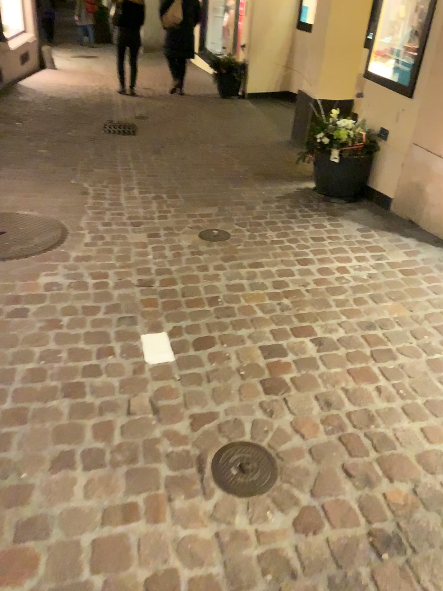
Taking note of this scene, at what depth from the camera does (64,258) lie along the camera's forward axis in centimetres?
271

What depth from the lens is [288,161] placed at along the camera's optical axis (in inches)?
188

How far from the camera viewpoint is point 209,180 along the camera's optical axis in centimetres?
414

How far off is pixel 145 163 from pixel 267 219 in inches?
63.4

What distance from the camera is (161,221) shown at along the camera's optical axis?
3.29 metres

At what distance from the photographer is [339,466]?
60.0 inches

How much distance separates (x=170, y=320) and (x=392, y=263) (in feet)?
4.53

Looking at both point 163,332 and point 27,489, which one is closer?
point 27,489

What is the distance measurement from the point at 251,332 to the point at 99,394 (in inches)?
28.3

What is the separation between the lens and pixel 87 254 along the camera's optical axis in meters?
2.78

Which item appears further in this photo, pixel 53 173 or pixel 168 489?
pixel 53 173

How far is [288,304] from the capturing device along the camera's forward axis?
2.37 meters

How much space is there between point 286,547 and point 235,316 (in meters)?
1.13

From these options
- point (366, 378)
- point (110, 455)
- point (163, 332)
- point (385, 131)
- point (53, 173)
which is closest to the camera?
point (110, 455)

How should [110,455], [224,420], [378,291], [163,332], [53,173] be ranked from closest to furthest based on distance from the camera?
[110,455] < [224,420] < [163,332] < [378,291] < [53,173]

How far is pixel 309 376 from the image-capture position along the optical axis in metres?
1.90

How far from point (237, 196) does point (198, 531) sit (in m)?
2.84

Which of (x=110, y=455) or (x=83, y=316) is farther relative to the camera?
(x=83, y=316)

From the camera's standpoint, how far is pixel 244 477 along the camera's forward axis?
149cm

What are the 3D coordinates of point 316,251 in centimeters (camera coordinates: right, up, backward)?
(57, 22, -293)

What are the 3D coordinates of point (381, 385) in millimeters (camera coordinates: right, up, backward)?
(607, -366, -1854)

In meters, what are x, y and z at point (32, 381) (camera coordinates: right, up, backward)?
(-0.70, -0.34, -1.81)

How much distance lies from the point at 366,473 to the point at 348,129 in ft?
9.08
